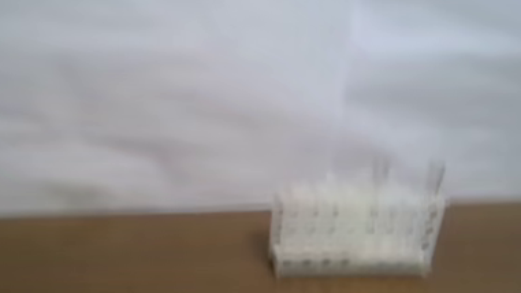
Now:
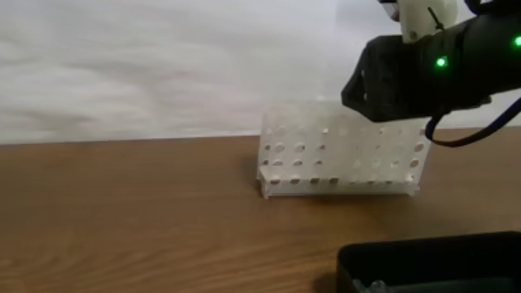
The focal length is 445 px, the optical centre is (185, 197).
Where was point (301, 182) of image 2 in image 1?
[313, 263]
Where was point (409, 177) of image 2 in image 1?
[420, 259]
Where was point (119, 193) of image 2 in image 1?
[133, 269]
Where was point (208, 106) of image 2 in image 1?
[220, 181]
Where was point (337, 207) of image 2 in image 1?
[348, 288]
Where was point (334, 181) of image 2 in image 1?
[345, 262]
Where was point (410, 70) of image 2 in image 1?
moved
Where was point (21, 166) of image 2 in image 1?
[37, 238]
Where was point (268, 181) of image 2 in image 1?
[280, 261]
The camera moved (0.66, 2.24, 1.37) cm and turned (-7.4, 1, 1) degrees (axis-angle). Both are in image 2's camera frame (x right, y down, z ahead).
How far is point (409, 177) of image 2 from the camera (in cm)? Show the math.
Match in image 1: (420, 259)
Lens distortion: small
With the camera's turn undone = (420, 259) rotated by (7.4, -1, -1) degrees = (409, 197)
Disparity in y = 197 - 177 = 20 px
Pixels from centre = 197 - 197 = 0 px
Depth = (focal length * move down - pixels from centre * move ahead) / disparity = (445 * 2.24 - 0 * 1.37) / 20 = (996.8 - 0) / 20 = 996.8 / 20 = 49.8 cm
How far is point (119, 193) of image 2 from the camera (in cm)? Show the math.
Match in image 1: (133, 269)
Lens distortion: small
With the camera's turn undone = (133, 269) rotated by (7.4, -1, -1) degrees = (127, 212)
Disparity in y = 212 - 193 = 19 px
Pixels from centre = 212 - 197 = 15 px
Depth = (focal length * move down - pixels from centre * move ahead) / disparity = (445 * 2.24 - 15 * 1.37) / 19 = (996.8 - 20.55) / 19 = 976.25 / 19 = 51.4 cm
